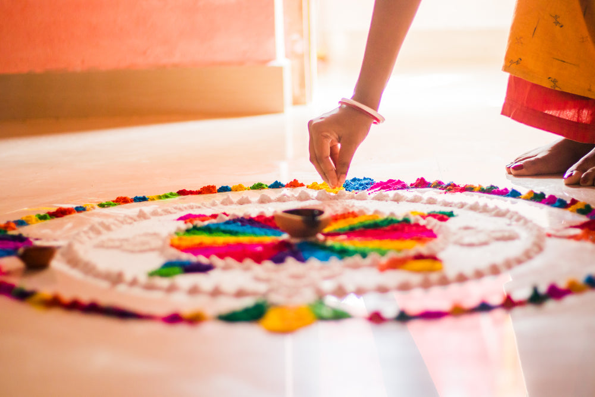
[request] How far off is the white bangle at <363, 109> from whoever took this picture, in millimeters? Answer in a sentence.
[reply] Looking through the camera, the white bangle at <363, 109> is about 1304 mm away.
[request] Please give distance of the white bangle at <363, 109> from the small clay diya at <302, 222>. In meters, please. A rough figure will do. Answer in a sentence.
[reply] The distance separating the white bangle at <363, 109> and the small clay diya at <302, 222> is roughly 0.28 m.
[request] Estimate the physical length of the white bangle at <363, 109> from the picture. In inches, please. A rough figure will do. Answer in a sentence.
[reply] The real-world length of the white bangle at <363, 109> comes to approximately 3 in.
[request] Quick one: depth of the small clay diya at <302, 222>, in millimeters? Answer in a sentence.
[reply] From the lens, the small clay diya at <302, 222> is about 1086 mm away.
